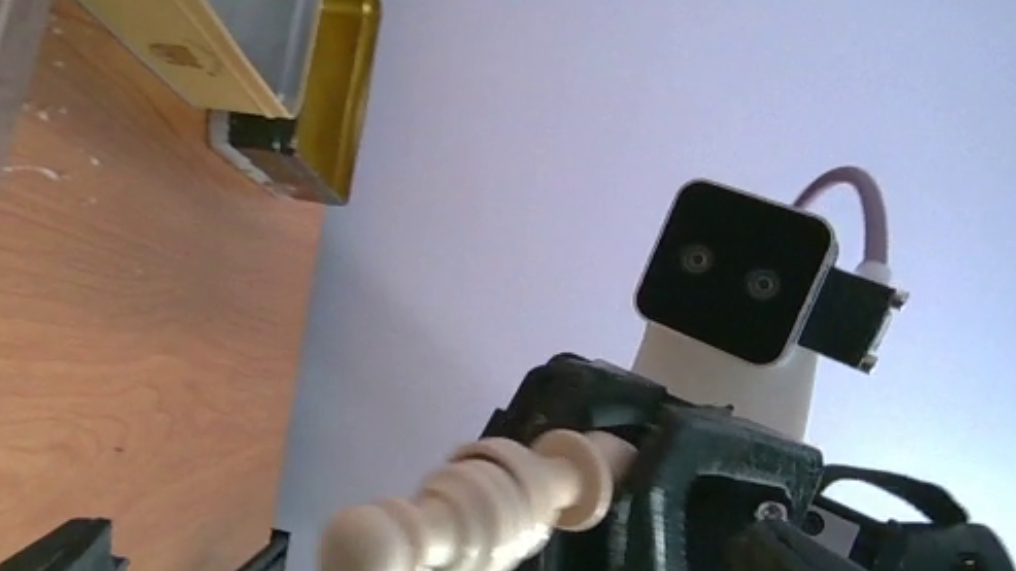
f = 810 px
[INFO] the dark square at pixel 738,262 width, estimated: 42 millimetres.
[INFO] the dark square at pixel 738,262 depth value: 214 millimetres.
